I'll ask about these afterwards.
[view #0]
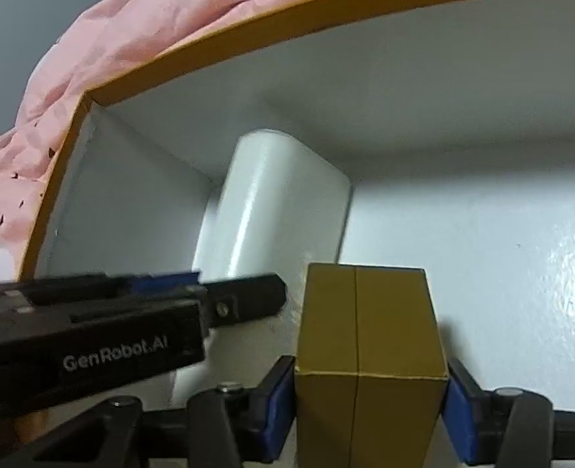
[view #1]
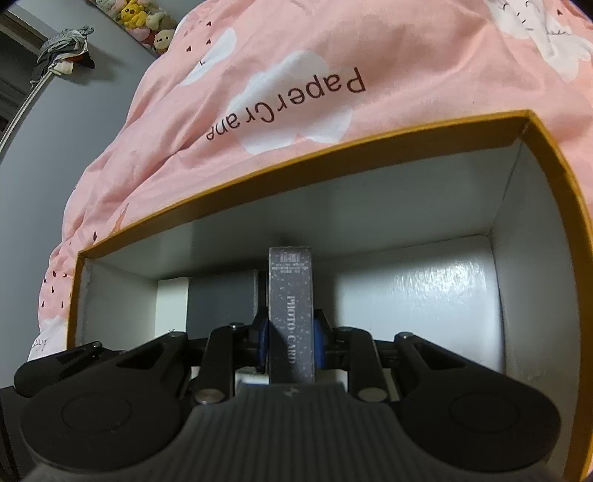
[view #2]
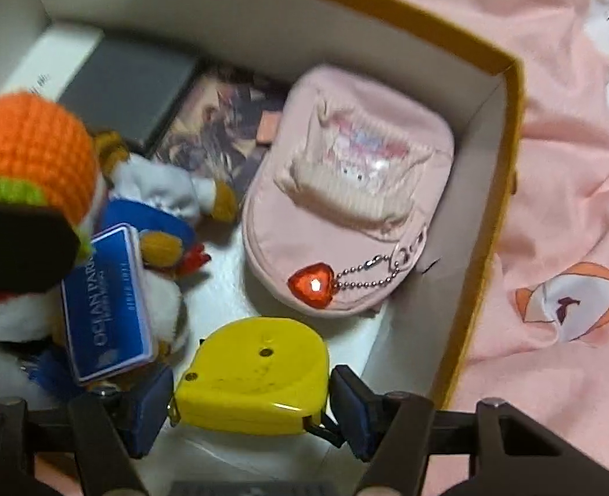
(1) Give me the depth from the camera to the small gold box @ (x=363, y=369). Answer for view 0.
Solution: 118 mm
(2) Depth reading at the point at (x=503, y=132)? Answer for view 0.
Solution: 211 mm
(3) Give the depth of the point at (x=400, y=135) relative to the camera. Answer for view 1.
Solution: 79 mm
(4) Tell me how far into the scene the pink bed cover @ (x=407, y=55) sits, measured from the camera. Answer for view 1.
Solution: 168 mm
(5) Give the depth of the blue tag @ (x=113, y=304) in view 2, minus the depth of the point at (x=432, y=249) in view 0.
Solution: -72 mm
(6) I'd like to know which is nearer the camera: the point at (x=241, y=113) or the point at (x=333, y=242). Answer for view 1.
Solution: the point at (x=333, y=242)
